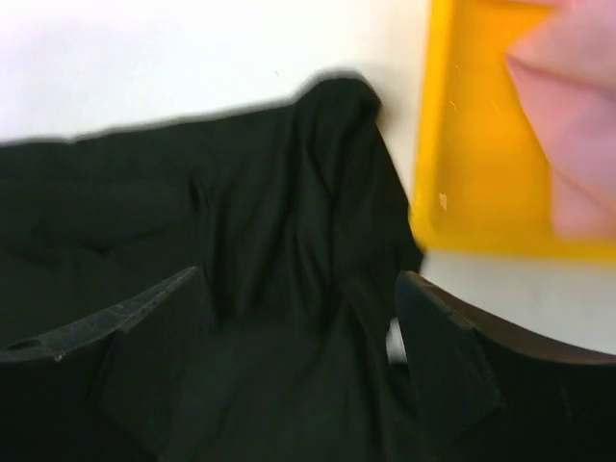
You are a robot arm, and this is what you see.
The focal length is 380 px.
**Work out how much farther the surface at (194, 135) lies from the camera than the pink t-shirt at (568, 115) does.**
89 millimetres

**Find the real distance, not the image one, between the pink t-shirt at (568, 115) and the surface at (567, 196).**
50 millimetres

**I want to know how far the surface at (524, 410) is from the camera.**
64 millimetres

**Depth-wise, which is further back, the yellow plastic tray at (462, 144) or the surface at (518, 344)?**
the yellow plastic tray at (462, 144)

